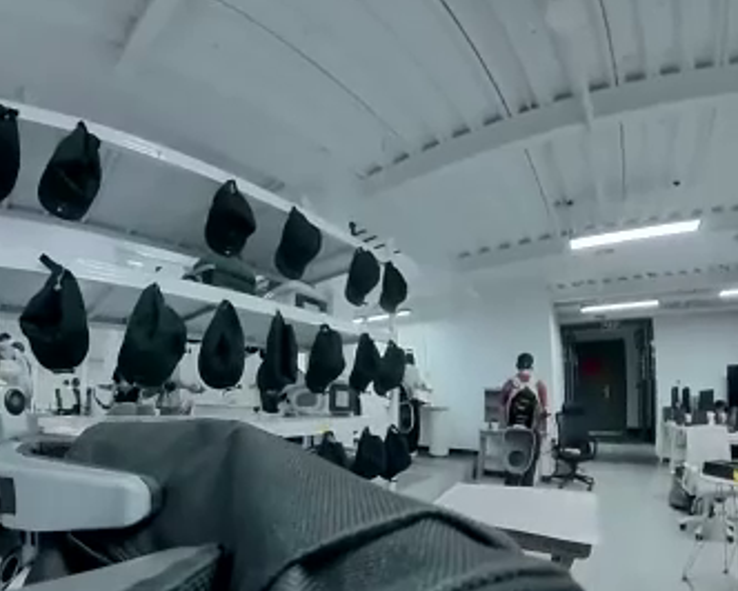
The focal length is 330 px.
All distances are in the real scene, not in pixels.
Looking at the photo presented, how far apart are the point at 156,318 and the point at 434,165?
2292 mm

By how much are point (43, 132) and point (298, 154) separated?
6.544ft

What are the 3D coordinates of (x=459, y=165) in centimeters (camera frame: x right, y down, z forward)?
(65.3, -92.2, 249.7)

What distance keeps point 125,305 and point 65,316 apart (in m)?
0.410

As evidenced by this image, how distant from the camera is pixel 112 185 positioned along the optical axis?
3.070 feet

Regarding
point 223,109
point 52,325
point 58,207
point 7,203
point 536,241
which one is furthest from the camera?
point 536,241

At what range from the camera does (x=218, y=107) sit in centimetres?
194.9

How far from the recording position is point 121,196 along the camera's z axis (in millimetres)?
1001

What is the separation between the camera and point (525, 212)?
3.442 m

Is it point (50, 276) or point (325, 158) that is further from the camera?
point (325, 158)

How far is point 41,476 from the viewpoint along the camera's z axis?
8.2 centimetres

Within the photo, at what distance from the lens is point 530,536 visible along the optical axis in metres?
1.001

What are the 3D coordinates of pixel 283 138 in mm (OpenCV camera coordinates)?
(-544, -1130, 2330)

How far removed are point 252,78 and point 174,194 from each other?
1.168m

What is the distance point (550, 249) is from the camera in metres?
3.925

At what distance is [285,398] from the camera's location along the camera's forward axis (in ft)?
5.175

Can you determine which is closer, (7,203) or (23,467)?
(23,467)

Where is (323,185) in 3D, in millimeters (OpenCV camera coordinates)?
(-348, -927, 2857)

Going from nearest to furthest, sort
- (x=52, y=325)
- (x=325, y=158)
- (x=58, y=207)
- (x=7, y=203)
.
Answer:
(x=52, y=325)
(x=58, y=207)
(x=7, y=203)
(x=325, y=158)

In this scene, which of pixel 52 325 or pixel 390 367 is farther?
pixel 390 367

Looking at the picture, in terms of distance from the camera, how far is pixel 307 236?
123.2 cm

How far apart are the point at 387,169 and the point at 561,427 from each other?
409.6 cm

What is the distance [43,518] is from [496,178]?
3313mm
